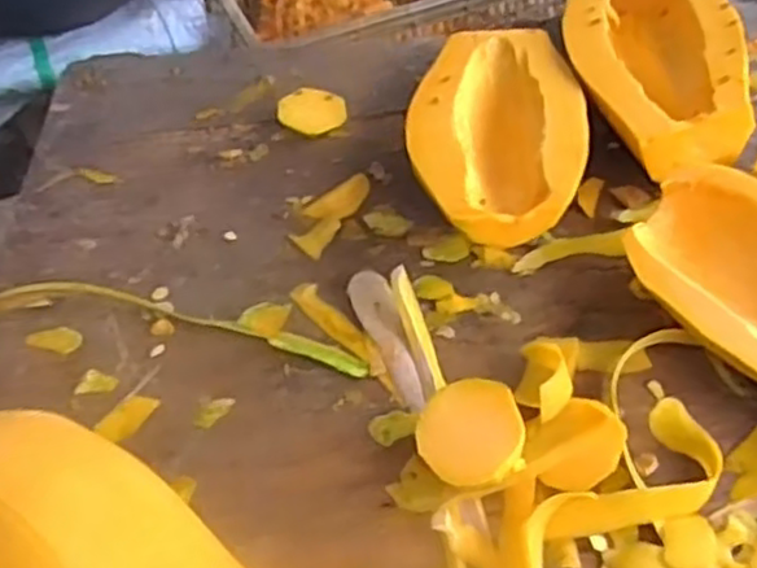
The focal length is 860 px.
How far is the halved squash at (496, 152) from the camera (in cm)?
72.5
